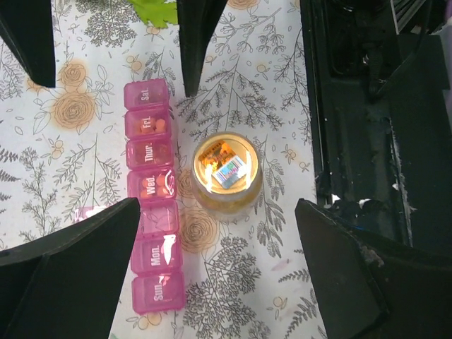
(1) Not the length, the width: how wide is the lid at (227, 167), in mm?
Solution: 37 millimeters
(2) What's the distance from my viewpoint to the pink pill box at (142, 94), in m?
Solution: 0.252 meters
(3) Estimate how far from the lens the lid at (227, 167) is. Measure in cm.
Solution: 15.6 centimeters
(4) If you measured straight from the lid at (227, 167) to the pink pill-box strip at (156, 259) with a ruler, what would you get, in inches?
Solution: 4.1 inches
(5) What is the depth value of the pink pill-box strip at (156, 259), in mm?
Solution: 214 millimeters
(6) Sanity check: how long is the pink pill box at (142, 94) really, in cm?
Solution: 3.9 centimeters
